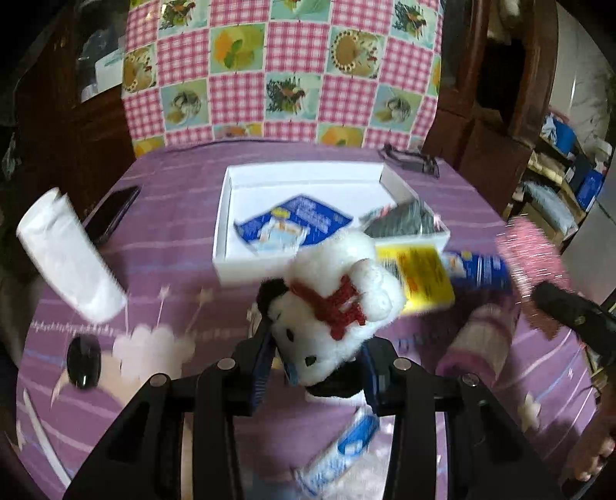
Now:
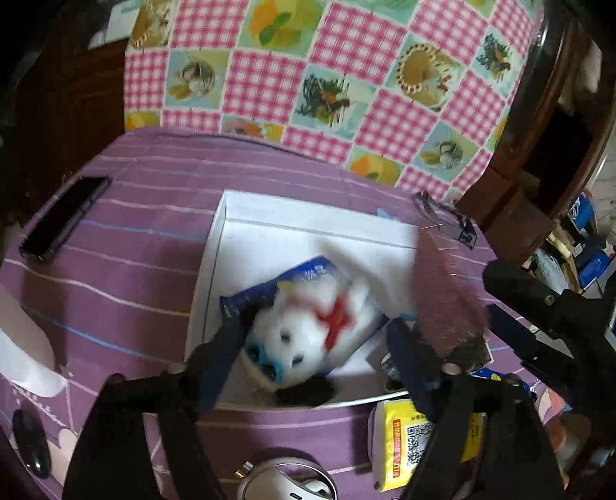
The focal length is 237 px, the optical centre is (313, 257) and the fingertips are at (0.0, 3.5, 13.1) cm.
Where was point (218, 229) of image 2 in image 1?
[226, 191]
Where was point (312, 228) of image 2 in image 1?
[295, 180]
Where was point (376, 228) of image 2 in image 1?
[345, 170]
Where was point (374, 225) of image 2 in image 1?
[342, 169]
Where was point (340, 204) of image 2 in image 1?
[313, 160]
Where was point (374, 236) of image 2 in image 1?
[344, 176]
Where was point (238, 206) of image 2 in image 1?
[239, 175]
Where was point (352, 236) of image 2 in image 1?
[327, 179]
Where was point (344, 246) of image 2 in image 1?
[323, 187]
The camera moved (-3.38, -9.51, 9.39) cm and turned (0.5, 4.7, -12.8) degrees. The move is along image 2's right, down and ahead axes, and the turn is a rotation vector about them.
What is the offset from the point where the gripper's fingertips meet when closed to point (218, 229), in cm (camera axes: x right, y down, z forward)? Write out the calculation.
In image 1: (226, 191)
Lens distortion: too large to triangulate
Depth by eye ≈ 20.6 cm
Right of the camera ≈ -8.8 cm
Down from the camera ≈ -2.7 cm
From the fingertips = (right, down, depth) - fingertips = (-8.8, -2.7, 20.6) - (0.0, 3.5, 13.1) = (-8.8, -6.2, 7.5) cm
Between the fingers? no
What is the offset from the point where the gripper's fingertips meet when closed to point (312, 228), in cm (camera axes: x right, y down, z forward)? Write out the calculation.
In image 1: (295, 180)
Lens distortion: too large to triangulate
Depth by eye ≈ 27.0 cm
Right of the camera = (x - centre x) × depth / focal length = (312 - 313) × 27.0 / 237 = -0.1 cm
Down from the camera = (y - centre y) × depth / focal length = (228 - 257) × 27.0 / 237 = -3.3 cm
From the fingertips = (right, down, depth) - fingertips = (-0.1, -3.3, 27.0) - (0.0, 3.5, 13.1) = (-0.1, -6.8, 13.9) cm
Between the fingers? no
